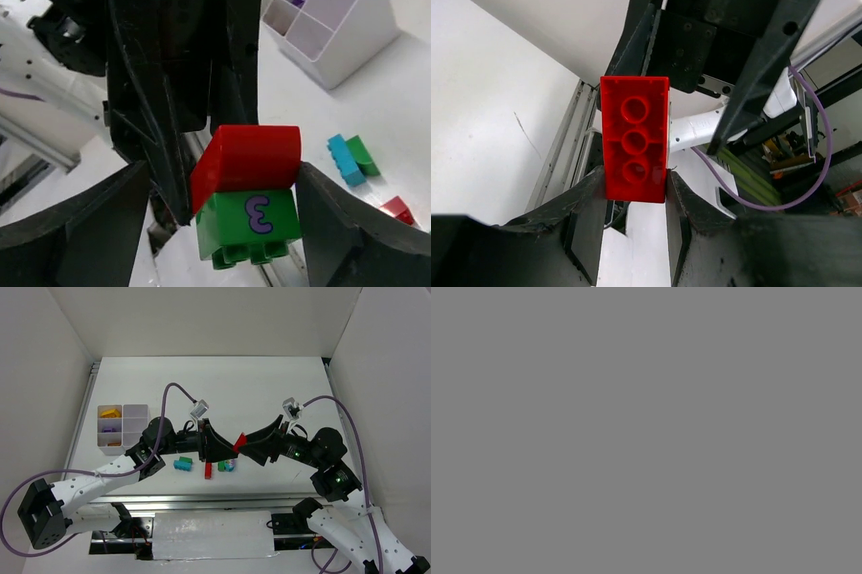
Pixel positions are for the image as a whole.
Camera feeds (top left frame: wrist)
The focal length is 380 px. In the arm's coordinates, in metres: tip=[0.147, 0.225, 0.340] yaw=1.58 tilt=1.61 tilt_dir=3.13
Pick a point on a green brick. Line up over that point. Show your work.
Green brick: pixel (250, 224)
Where the gripper would land: (220, 168)
Offset right in the picture: about 0.009 m
Offset up in the picture: about -0.024 m
Picture right, in the arm's axes = (cos(yaw), sin(yaw)) = (cos(1.58), sin(1.58)) = (-0.009, 1.000)
Picture up, in the arm's axes = (-sin(yaw), cos(yaw)) = (-1.000, -0.009)
Move = offset right * picture right + offset up * picture up = 0.009 * (-0.009, 1.000) + (-0.024) * (-1.000, -0.009) = (0.024, 0.009) m
Goal = tip + move = (0.147, 0.225) + (0.024, 0.009) = (0.171, 0.234) m
Length of the move = sqrt(0.024^2 + 0.009^2) = 0.026 m
Lined up before the move (within 0.02 m)? 0.026 >= 0.02, so no
